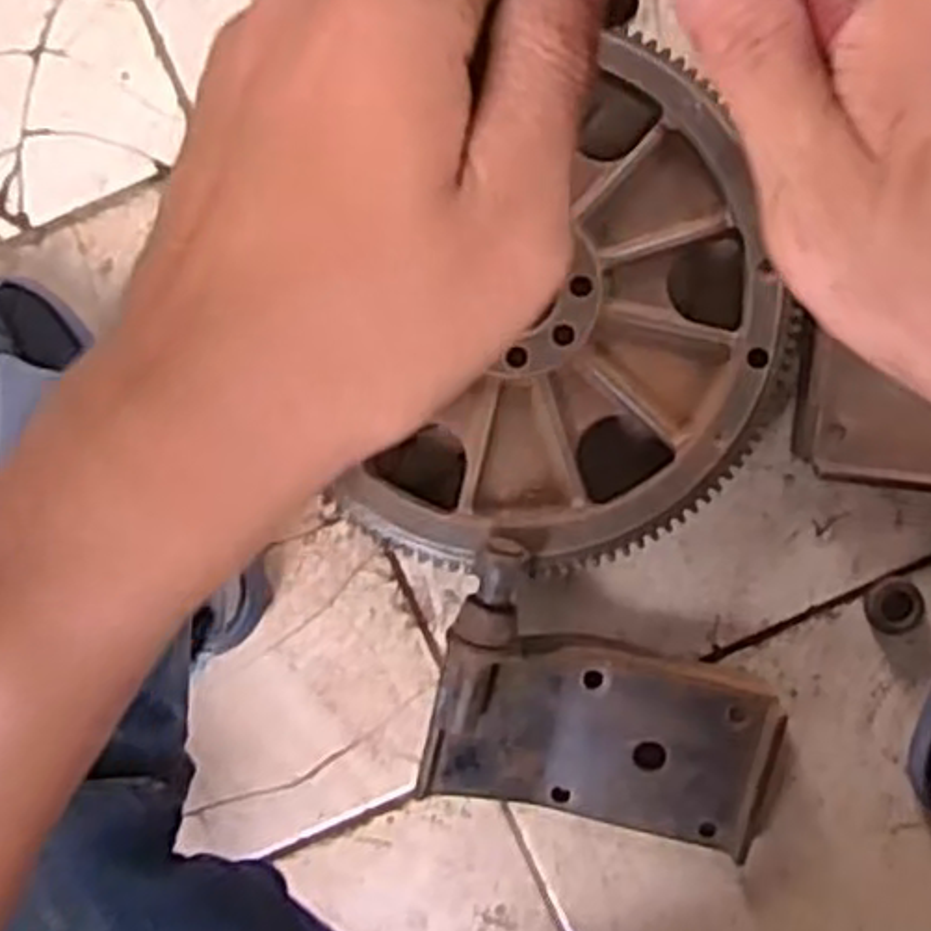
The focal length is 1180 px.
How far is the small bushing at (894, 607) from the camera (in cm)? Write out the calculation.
Edges: (862, 607), (926, 607)
Physical size: about 3.9 cm
Size in pixels = 926 - 862 = 64 px
Depth = focal length * physical size / size in pixels = 1180 * 3.9 / 64 = 71.9 cm
